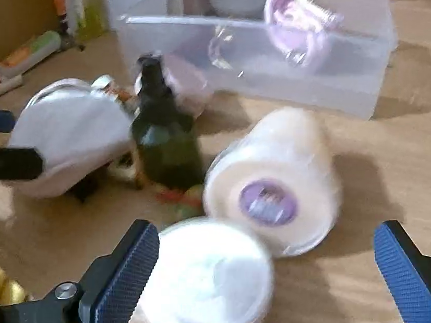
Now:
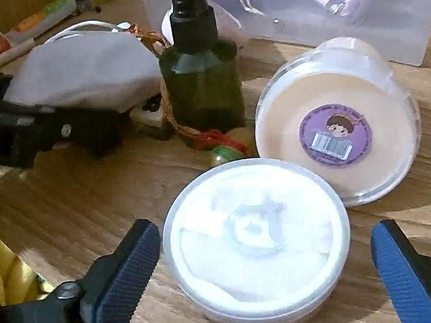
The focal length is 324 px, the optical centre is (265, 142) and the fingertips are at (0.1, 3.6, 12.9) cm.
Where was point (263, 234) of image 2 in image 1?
[208, 277]
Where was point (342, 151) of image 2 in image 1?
[274, 215]
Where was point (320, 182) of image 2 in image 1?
[254, 239]
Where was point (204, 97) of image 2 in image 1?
[167, 162]
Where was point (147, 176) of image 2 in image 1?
[122, 222]
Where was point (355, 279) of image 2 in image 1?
[285, 315]
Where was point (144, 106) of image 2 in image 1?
[120, 161]
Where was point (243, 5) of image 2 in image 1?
[212, 58]
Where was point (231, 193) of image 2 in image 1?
[184, 245]
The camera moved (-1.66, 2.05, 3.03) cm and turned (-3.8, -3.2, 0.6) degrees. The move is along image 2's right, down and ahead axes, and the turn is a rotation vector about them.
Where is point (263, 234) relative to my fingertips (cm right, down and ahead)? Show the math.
In image 1: (208, 277)
Lens distortion: too large to triangulate
Depth ≈ 10.6 cm
Right of the camera = (x − centre x) × depth ÷ focal length = (263 − 265) × 10.6 ÷ 324 = -0.1 cm
Down from the camera = (y − centre y) × depth ÷ focal length = (234 − 142) × 10.6 ÷ 324 = 3.0 cm
Offset = (right, down, depth) − fingertips = (-0.1, 3.0, 10.6) − (0.1, 3.6, 12.9) = (-0.2, -0.6, -2.3) cm
Between the fingers? maybe
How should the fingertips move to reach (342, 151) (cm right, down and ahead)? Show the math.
In image 1: (274, 215)
Lens distortion: small
Without the rotation = (274, 215) rotated by (3.8, 3.2, -0.6) degrees = (293, 193)
Disparity in x = 293 − 342 = -49 px
Pixels from centre = 293 − 265 = 28 px
Depth = (focal length × move right − pixels from centre × move ahead) ÷ disparity = (324 × (-1.66) − 28 × 3.03) ÷ (-49) = (-537.84 − 84.84) ÷ (-49) = -622.68 ÷ (-49) = 12.7 cm
Right of the camera = (x − centre x) × depth ÷ focal length = (342 − 265) × 12.7 ÷ 324 = 3.0 cm
Down from the camera = (y − centre y) × depth ÷ focal length = (151 − 142) × 12.7 ÷ 324 = 0.4 cm
Offset = (right, down, depth) − fingertips = (3.0, 0.4, 12.7) − (0.1, 3.6, 12.9) = (2.9, -3.2, -0.2) cm
Between the fingers? no
